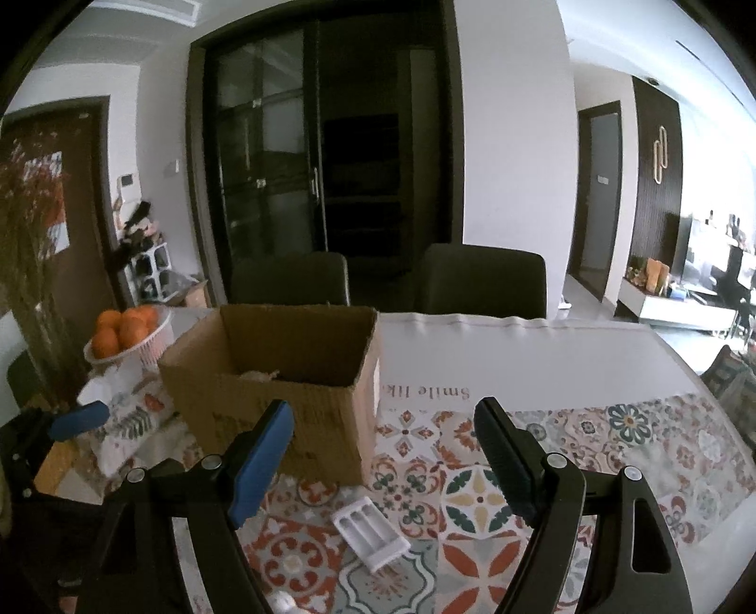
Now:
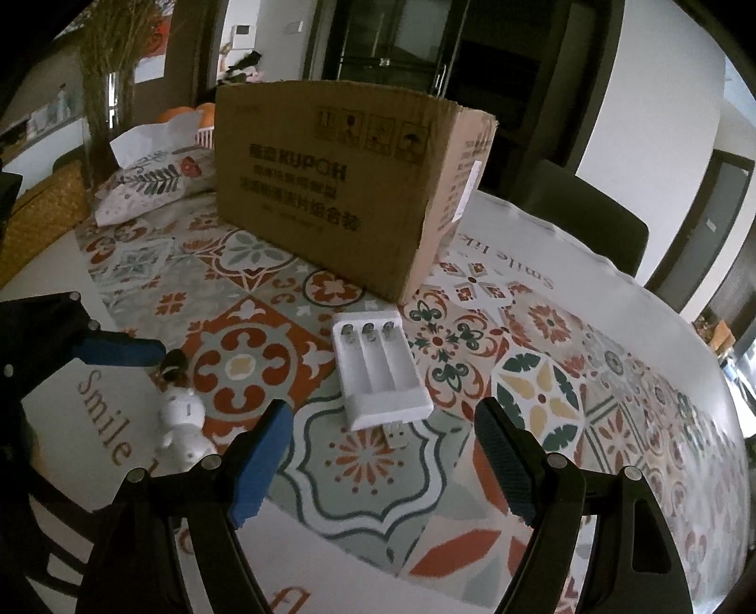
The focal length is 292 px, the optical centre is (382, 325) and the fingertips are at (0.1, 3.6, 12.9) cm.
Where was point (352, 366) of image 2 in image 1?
[355, 541]
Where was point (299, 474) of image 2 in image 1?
[358, 603]
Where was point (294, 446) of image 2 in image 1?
[347, 592]
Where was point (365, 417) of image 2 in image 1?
[376, 564]
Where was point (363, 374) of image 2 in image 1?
[364, 543]
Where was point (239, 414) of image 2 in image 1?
[309, 589]
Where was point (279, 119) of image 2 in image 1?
[228, 401]
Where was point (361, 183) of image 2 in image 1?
[307, 438]
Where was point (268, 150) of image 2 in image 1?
[229, 419]
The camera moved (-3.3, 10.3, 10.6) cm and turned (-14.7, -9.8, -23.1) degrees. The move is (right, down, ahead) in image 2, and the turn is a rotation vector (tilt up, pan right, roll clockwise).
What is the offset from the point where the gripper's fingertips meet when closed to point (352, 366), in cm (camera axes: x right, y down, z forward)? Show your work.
Match in image 1: (355, 541)
Lens distortion: too large to triangulate
Depth ≈ 16.9 cm
Right of the camera = (x − centre x) × depth ÷ focal length = (352 − 382) × 16.9 ÷ 292 = -1.7 cm
Down from the camera = (y − centre y) × depth ÷ focal length = (366 − 325) × 16.9 ÷ 292 = 2.4 cm
From the fingertips = (right, down, depth) − fingertips = (-1.7, 2.4, 16.9) − (0.1, 3.6, 12.9) = (-1.8, -1.2, 4.0) cm
Would the fingertips close on that exact spot? no
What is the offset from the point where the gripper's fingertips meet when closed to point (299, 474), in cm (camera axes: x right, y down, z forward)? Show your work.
Match in image 1: (358, 603)
Lens distortion: too large to triangulate
Depth ≈ 12.7 cm
Right of the camera ≈ -4.1 cm
Down from the camera ≈ 7.4 cm
From the fingertips = (right, down, depth) − fingertips = (-4.1, 7.4, 12.7) − (0.1, 3.6, 12.9) = (-4.2, 3.8, -0.2) cm
Would the fingertips close on that exact spot? no
